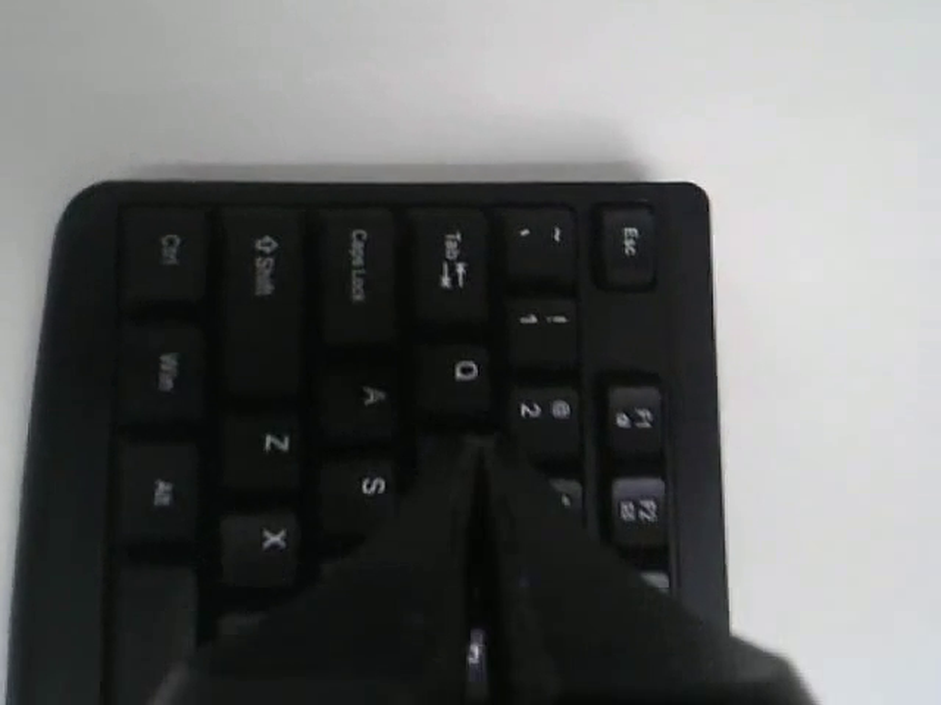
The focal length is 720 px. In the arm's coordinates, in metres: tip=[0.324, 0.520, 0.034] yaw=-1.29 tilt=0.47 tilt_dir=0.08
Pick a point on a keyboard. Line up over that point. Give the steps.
Keyboard: pixel (259, 348)
Going straight down, the gripper lands at: (452, 490)
Gap right in the picture ≈ -0.041 m
Gap up in the picture ≈ 0.031 m
Picture right, in the arm's axes = (cos(yaw), sin(yaw)) = (cos(-1.29), sin(-1.29)) = (0.277, -0.961)
Picture up, in the arm's axes = (-sin(yaw), cos(yaw)) = (0.961, 0.277)
Move = gap right · picture right + gap up · picture up = -0.041 · (0.277, -0.961) + 0.031 · (0.961, 0.277) = (0.018, 0.048) m
New position = tip + move = (0.324, 0.520) + (0.018, 0.048) = (0.342, 0.568) m
Distance to move = √(0.018² + 0.048²) = 0.051 m
Lined up already (within 0.02 m)? 0.051 ≥ 0.02, so no
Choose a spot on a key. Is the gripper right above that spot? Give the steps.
Key: pixel (358, 238)
Going straight down, the gripper lands at: (452, 490)
Gap right in the picture ≈ -0.022 m
Gap up in the picture ≈ 0.054 m
Picture right, in the arm's axes = (cos(yaw), sin(yaw)) = (cos(-1.29), sin(-1.29)) = (0.277, -0.961)
Picture up, in the arm's axes = (-sin(yaw), cos(yaw)) = (0.961, 0.277)
Move = gap right · picture right + gap up · picture up = -0.022 · (0.277, -0.961) + 0.054 · (0.961, 0.277) = (0.046, 0.036) m
New position = tip + move = (0.324, 0.520) + (0.046, 0.036) = (0.370, 0.556) m
Distance to move = √(0.046² + 0.036²) = 0.058 m
Lined up (within 0.02 m)? 0.058 ≥ 0.02, so no
